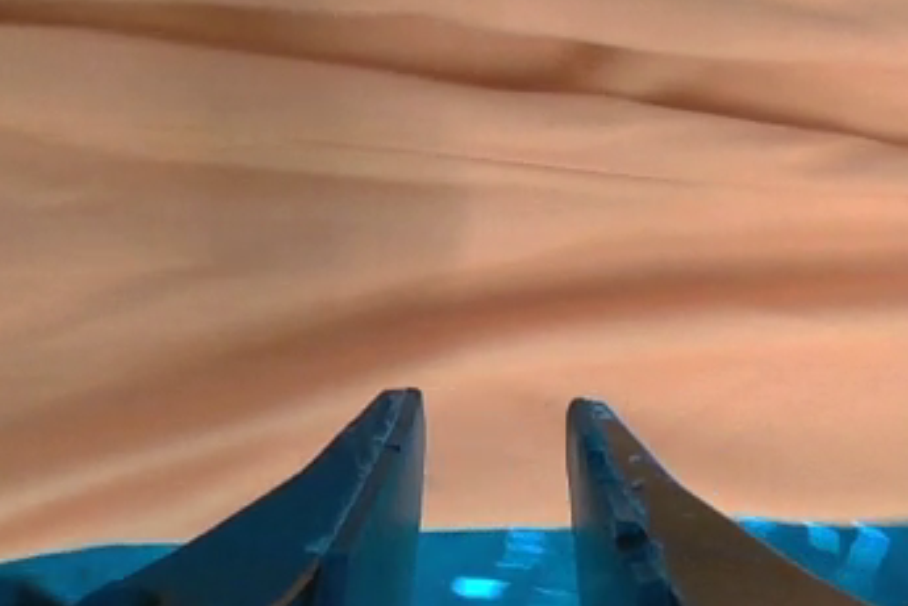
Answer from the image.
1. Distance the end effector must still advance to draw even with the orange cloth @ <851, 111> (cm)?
about 9 cm
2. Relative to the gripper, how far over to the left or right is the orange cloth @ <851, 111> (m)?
0.07 m to the right
